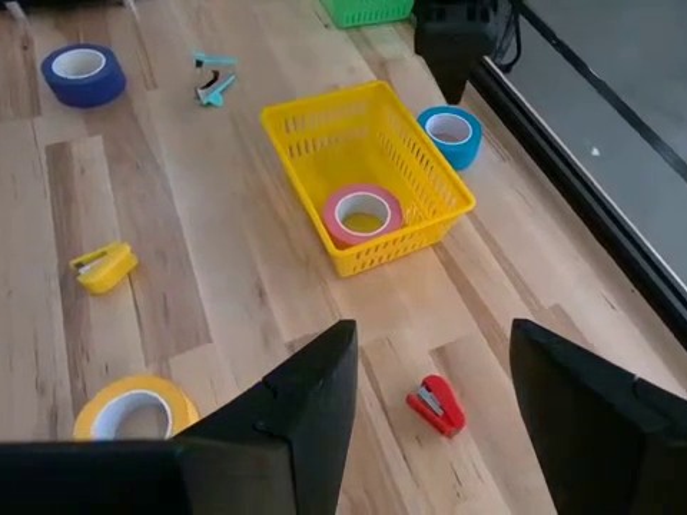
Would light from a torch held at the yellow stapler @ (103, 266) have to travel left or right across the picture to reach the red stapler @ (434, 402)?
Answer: right
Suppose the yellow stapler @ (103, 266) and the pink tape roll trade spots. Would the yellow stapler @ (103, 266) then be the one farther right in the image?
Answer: yes
